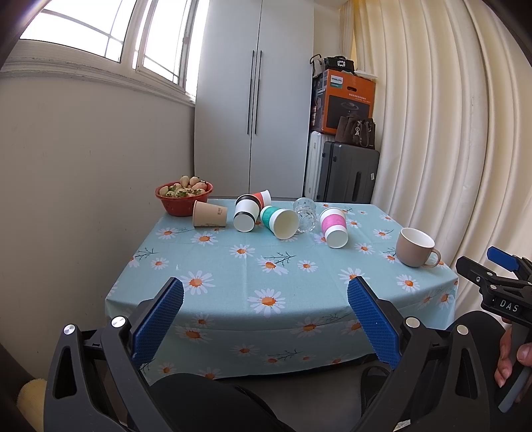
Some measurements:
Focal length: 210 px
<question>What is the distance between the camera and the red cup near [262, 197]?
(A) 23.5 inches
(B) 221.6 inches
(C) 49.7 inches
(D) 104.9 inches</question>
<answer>(A) 23.5 inches</answer>
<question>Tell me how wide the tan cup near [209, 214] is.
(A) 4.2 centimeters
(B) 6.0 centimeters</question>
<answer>(B) 6.0 centimeters</answer>
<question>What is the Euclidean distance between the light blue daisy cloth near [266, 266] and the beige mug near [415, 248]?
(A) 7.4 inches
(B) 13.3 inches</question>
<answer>(B) 13.3 inches</answer>
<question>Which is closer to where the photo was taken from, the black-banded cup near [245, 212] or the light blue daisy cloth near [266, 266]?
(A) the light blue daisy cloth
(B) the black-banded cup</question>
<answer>(A) the light blue daisy cloth</answer>
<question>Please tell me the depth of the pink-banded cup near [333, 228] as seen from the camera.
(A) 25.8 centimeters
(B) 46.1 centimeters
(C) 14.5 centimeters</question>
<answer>(B) 46.1 centimeters</answer>
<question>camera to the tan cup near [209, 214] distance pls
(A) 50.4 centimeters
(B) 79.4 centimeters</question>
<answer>(A) 50.4 centimeters</answer>
